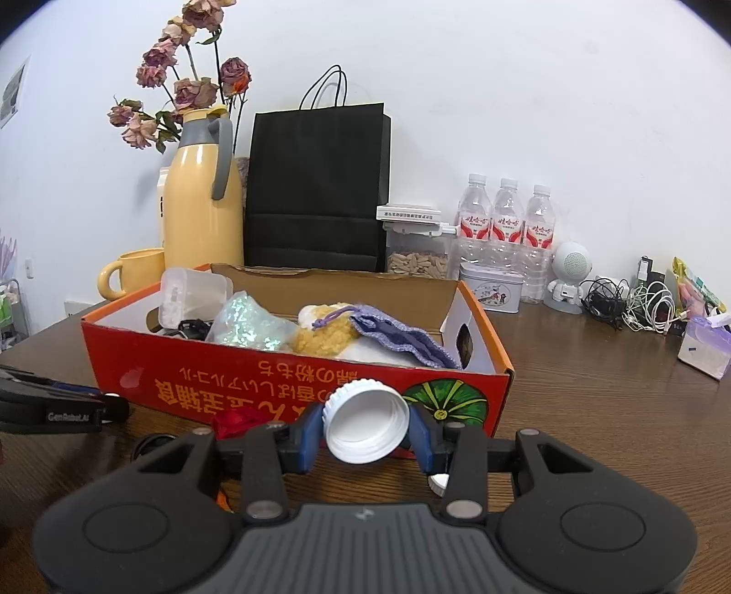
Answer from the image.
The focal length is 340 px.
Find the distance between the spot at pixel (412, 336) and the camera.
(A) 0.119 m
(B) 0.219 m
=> (B) 0.219 m
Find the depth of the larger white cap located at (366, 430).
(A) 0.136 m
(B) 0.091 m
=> (A) 0.136 m
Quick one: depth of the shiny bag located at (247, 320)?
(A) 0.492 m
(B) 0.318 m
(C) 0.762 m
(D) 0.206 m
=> (D) 0.206 m
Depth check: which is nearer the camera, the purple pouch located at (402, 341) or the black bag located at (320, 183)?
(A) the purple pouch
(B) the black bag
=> (A) the purple pouch
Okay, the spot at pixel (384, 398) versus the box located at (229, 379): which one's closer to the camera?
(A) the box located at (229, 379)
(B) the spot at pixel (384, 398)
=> (B) the spot at pixel (384, 398)
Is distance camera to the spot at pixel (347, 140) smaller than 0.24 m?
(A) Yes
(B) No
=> (B) No
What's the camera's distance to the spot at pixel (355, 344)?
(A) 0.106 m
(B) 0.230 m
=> (B) 0.230 m
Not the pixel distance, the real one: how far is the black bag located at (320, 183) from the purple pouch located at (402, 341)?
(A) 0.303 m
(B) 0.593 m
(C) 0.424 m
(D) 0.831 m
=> (C) 0.424 m
